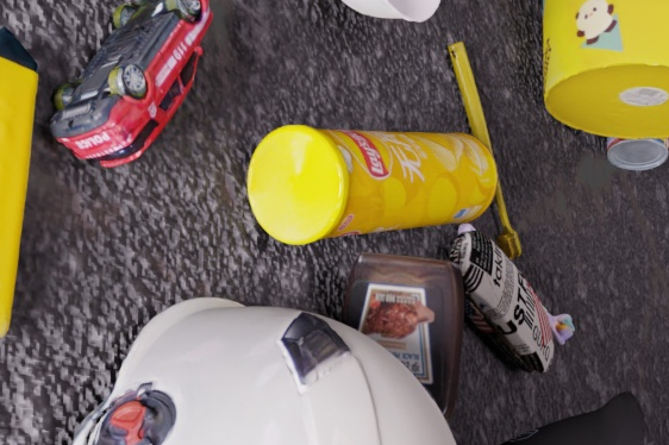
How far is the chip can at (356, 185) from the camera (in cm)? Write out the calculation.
Edges: (246, 185), (498, 185)
Actual span across the line of sight ≈ 17.1 cm
Span in the image = 498 - 246 = 252 px
Focal length ≈ 1090 px
Distance from the camera = focal length * actual span / span in the image = 1090 * 17.1 / 252 = 74.0 cm
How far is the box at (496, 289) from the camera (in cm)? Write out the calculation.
Edges: (455, 236), (547, 371)
Actual span across the line of sight ≈ 13.5 cm
Span in the image = sqrt((547 - 455)^2 + (371 - 236)^2) = 163 px
Distance from the camera = focal length * actual span / span in the image = 1090 * 13.5 / 163 = 90.3 cm
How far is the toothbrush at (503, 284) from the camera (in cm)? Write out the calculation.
Edges: (449, 251), (554, 354)
Actual span across the line of sight ≈ 12.8 cm
Span in the image = sqrt((554 - 449)^2 + (354 - 251)^2) = 147 px
Distance from the camera = focal length * actual span / span in the image = 1090 * 12.8 / 147 = 94.9 cm
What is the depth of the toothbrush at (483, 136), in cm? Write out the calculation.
Edges: (453, 42), (513, 259)
Actual span across the line of sight ≈ 19.1 cm
Span in the image = sqrt((513 - 453)^2 + (259 - 42)^2) = 225 px
Distance from the camera = focal length * actual span / span in the image = 1090 * 19.1 / 225 = 92.5 cm
